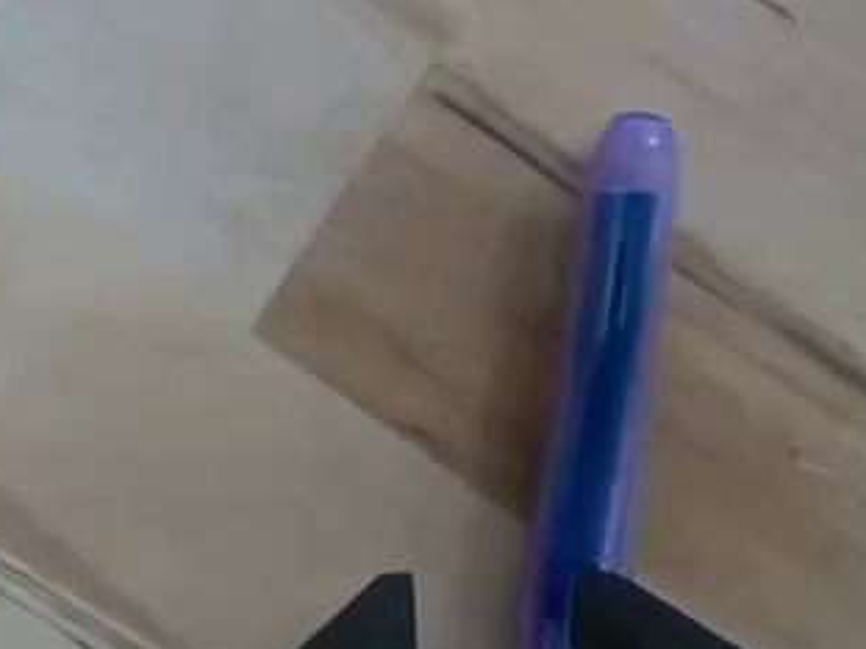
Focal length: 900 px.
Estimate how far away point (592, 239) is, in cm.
10.0
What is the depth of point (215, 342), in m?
0.10
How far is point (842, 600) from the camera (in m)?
0.12
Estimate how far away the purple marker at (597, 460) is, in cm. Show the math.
True size: about 1.1 cm
Edge pixels: (547, 453), (638, 467)
Size in the image = sqrt((638 - 547)^2 + (467 - 453)^2) = 92 px
Distance from the camera = focal length * true size / size in the image = 900 * 1.1 / 92 = 10.8 cm
